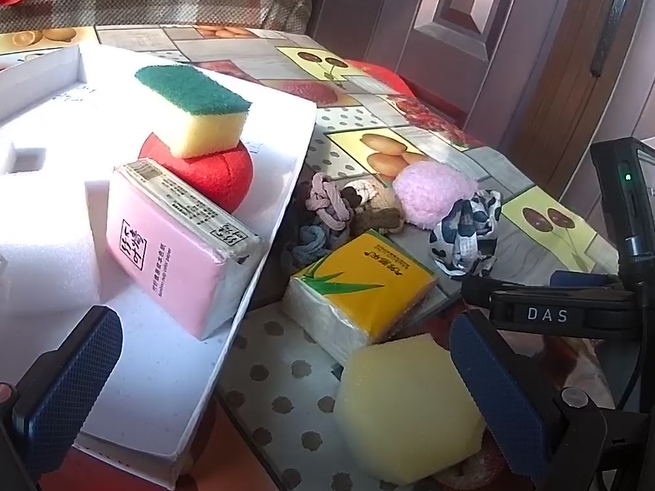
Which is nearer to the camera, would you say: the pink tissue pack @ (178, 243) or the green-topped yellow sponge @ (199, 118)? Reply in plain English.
The nearer to the camera, of the pink tissue pack @ (178, 243) and the green-topped yellow sponge @ (199, 118), is the pink tissue pack.

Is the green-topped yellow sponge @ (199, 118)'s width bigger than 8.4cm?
no

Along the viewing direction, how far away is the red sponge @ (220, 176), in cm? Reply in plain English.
The z-distance from the camera to the red sponge @ (220, 176) is 20.1cm.

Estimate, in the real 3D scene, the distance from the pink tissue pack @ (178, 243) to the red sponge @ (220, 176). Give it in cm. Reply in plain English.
The red sponge @ (220, 176) lies at a distance from the pink tissue pack @ (178, 243) of about 5.9cm.

